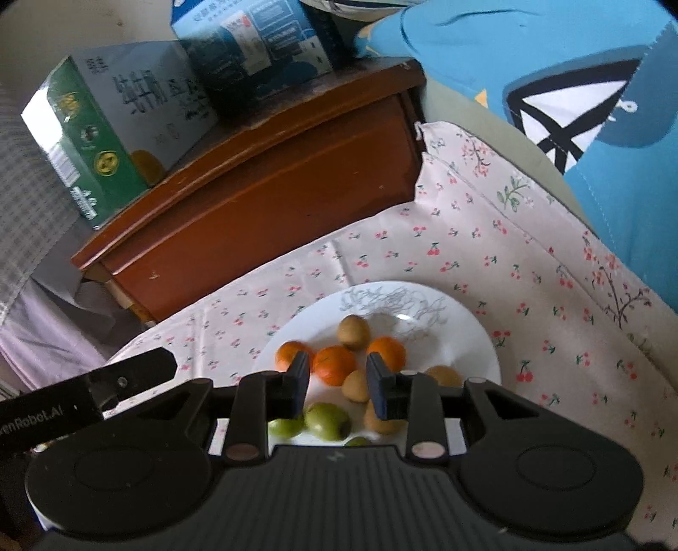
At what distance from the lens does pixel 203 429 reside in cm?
7.2

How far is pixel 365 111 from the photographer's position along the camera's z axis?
291 mm

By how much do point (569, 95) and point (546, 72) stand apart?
0.019 meters

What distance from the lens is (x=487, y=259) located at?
10.30 inches

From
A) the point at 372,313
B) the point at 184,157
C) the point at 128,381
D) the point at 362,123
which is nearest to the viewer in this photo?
the point at 128,381

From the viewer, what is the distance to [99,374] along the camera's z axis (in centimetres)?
11.0

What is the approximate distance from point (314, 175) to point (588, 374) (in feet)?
1.045

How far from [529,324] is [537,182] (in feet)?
0.349

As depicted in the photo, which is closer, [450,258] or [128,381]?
[128,381]

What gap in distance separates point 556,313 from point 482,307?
0.211 ft

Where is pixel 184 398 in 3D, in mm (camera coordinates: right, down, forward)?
(-43, 33, 79)

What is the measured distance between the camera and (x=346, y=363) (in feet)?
0.749

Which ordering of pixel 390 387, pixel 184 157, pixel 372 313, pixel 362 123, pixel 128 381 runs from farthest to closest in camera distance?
pixel 184 157
pixel 362 123
pixel 372 313
pixel 128 381
pixel 390 387

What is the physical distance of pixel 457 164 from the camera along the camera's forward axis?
266 millimetres

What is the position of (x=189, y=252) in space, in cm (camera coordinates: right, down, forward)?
(-18.1, -4.1, 36.0)

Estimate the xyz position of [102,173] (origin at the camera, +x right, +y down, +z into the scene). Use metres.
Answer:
(-0.255, -0.123, 0.261)

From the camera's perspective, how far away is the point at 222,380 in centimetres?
29.4

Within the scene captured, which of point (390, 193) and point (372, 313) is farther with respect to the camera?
point (390, 193)

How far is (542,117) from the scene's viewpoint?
133 mm

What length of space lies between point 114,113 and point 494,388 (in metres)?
0.386

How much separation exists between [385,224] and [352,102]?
14.0cm

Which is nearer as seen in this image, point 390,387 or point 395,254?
point 390,387

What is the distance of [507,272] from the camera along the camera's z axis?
240 mm
